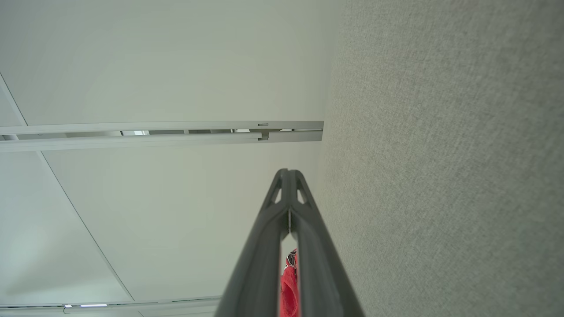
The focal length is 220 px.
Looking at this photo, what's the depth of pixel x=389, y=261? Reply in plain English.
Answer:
That's 21.3 cm.
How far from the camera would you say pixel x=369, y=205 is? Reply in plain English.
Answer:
25.1 cm from the camera.
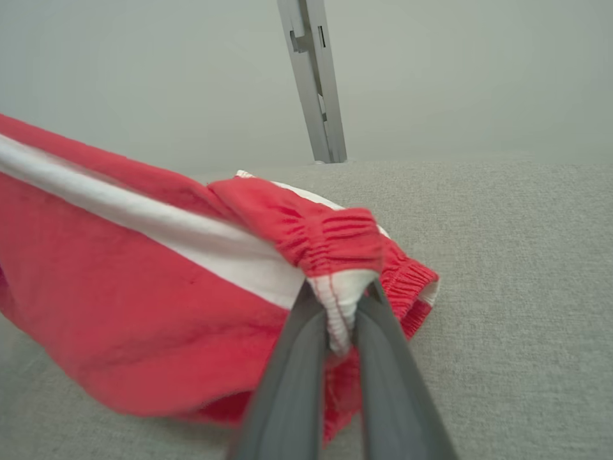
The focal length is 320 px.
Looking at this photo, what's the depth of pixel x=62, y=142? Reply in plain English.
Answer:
That's 14.8 cm.
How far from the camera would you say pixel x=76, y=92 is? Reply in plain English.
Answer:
77.1 cm from the camera.
